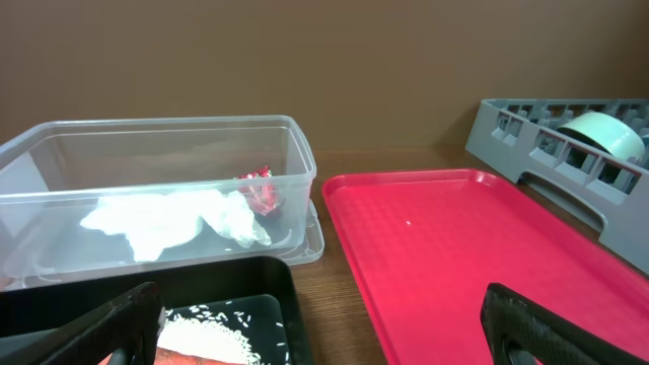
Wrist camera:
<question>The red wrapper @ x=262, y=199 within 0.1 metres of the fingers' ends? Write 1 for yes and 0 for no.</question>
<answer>0</answer>
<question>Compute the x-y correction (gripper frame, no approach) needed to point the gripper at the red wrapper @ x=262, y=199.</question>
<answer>left: 0.059 metres, then down: 0.079 metres</answer>
